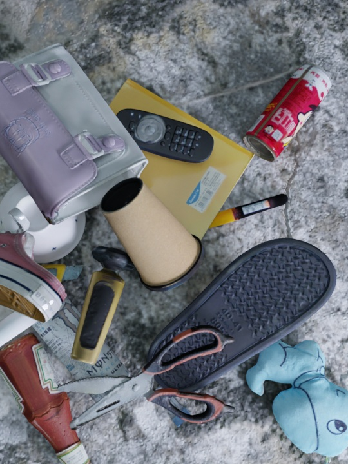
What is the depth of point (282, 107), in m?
0.77
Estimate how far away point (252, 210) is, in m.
0.80
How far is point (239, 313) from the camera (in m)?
0.72
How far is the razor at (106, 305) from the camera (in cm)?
73.4
